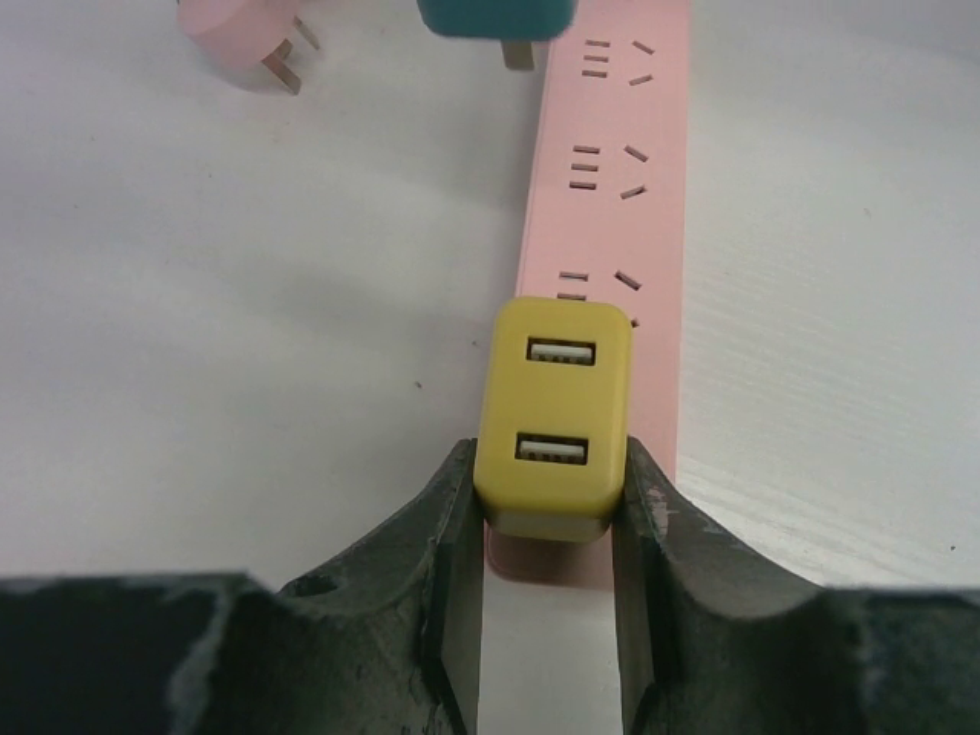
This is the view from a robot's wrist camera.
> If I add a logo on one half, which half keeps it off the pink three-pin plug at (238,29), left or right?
right
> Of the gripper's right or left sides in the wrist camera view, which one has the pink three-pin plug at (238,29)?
left
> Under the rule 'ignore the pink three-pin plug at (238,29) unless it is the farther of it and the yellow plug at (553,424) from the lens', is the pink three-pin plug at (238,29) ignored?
no
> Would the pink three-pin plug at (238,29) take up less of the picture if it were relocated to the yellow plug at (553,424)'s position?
no
